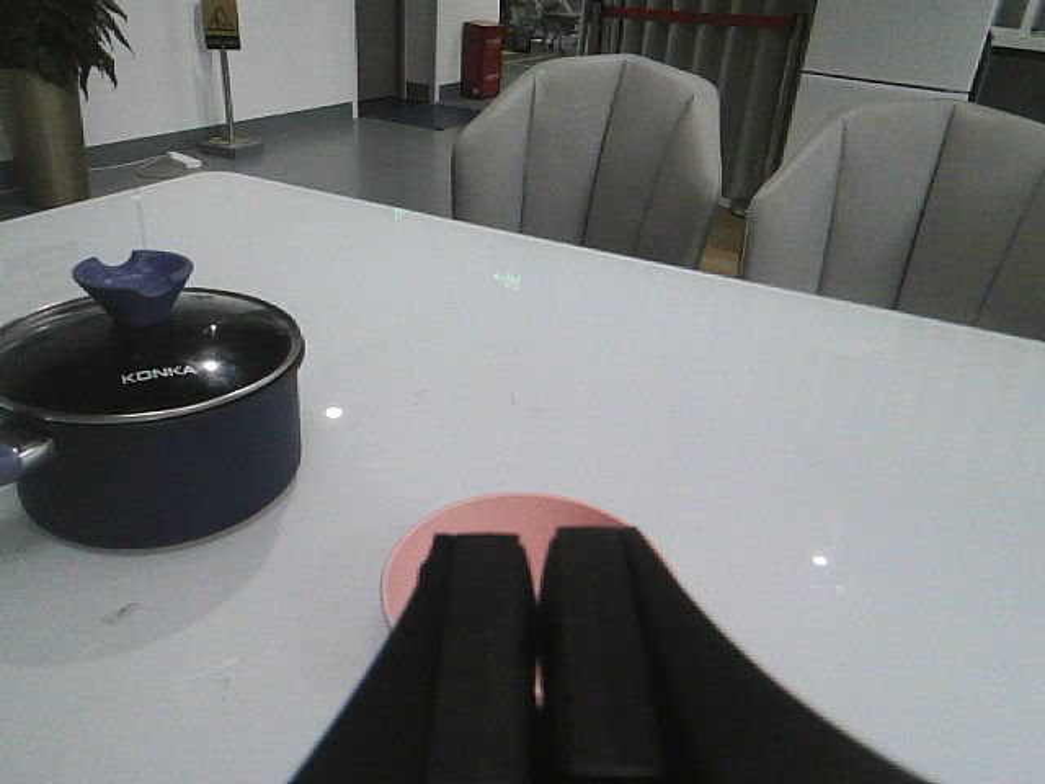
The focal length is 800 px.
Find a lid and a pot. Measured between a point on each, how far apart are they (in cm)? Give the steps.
Lid: at (74, 363), depth ≈ 43.7 cm
Pot: at (151, 417), depth ≈ 40.5 cm
Gap across the image ≈ 6.2 cm
Depth gap = 43.7 − 40.5 = 3.2 cm
Straight-line distance = √(gap across the image² + depth gap²) = √(6.2² + 3.2²) = 7.0 cm
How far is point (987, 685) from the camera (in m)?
0.41
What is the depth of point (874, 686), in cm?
40.2
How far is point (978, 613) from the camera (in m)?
0.46
